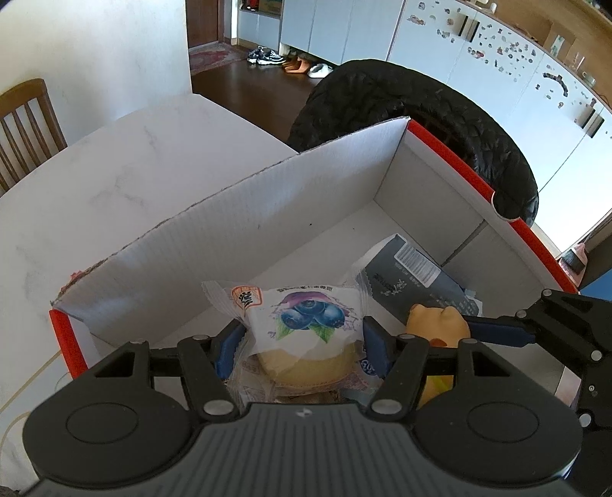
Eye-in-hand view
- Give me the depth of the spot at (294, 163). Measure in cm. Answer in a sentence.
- The distance between the lens and the spot at (294, 163) is 16.0 centimetres.
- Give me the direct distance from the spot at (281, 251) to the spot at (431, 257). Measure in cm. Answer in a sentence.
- The spot at (431, 257) lies at a distance from the spot at (281, 251) of about 14.9 centimetres.
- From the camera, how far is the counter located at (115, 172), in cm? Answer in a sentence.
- The range from the camera to the counter located at (115, 172) is 28.1 centimetres.
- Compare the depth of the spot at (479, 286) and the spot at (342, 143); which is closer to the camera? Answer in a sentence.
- In the comparison between the spot at (479, 286) and the spot at (342, 143), the closer to the camera is the spot at (342, 143).
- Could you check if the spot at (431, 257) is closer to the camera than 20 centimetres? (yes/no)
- No
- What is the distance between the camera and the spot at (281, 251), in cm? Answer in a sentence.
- The estimated depth of the spot at (281, 251) from the camera is 23.6 centimetres.
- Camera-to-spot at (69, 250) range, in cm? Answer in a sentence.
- The estimated depth of the spot at (69, 250) from the camera is 22.2 centimetres.
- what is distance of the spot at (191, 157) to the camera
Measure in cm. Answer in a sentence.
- From where the picture was taken, the spot at (191, 157) is about 30.5 centimetres away.
